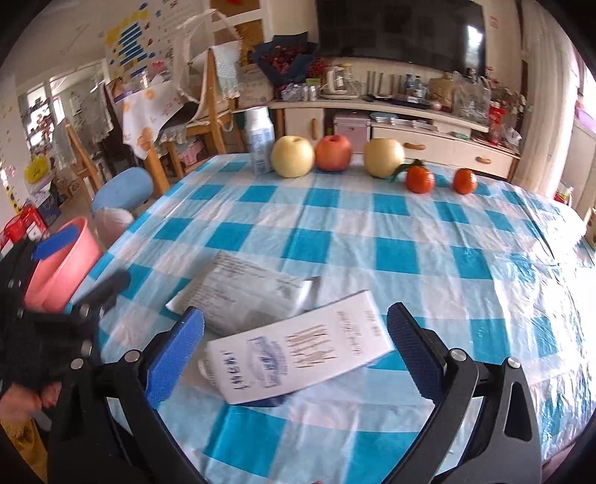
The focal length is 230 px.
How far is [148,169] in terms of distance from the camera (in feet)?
4.015

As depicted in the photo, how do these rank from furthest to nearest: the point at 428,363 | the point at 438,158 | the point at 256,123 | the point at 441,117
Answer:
the point at 438,158
the point at 441,117
the point at 256,123
the point at 428,363

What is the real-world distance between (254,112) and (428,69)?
5.068 ft

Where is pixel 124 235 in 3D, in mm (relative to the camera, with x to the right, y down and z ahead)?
(-305, -14, 327)

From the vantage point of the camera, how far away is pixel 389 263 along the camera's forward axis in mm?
249

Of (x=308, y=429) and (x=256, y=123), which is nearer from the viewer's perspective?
(x=308, y=429)

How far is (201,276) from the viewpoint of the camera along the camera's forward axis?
0.806 feet

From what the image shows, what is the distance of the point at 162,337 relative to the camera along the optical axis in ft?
0.256

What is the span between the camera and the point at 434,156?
1185mm

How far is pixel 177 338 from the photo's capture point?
8.2 centimetres

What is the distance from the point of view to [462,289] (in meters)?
0.207

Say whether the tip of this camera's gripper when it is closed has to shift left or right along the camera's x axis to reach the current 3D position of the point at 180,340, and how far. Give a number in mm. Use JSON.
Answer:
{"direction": "left", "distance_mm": 51}

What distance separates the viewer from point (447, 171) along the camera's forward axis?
414mm

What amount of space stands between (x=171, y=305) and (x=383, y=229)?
28.0cm

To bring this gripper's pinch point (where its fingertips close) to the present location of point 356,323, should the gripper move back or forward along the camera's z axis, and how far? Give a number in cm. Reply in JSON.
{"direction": "forward", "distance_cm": 3.0}

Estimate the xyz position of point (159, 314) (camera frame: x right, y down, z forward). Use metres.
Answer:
(-0.154, 0.081, 0.218)

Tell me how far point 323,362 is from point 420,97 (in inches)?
64.09

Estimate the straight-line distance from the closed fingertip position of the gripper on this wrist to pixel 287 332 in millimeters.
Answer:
39

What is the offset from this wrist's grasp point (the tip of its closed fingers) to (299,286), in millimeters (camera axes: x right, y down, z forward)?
(4, 4, 84)

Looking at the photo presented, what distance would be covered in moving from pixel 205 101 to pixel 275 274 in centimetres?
134.9

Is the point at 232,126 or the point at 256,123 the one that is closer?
the point at 256,123

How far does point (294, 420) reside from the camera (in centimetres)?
13.8

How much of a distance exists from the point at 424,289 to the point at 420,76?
1.610 meters

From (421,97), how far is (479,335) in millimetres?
1552

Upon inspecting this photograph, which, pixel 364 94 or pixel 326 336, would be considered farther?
pixel 364 94

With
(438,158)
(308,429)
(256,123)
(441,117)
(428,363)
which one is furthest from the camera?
(438,158)

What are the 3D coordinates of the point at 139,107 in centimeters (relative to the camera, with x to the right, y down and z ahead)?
(-91.1, -79.8, 93.7)
